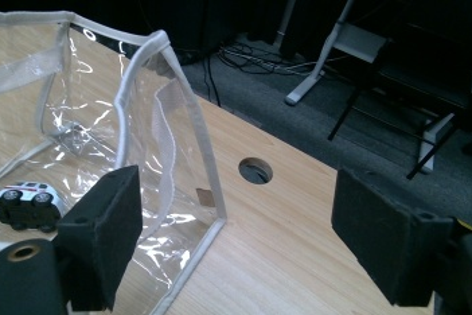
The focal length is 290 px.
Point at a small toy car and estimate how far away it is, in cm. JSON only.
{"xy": [26, 203], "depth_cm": 27.6}
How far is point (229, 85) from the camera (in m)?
1.64
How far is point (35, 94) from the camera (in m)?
0.42
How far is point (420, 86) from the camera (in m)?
1.18
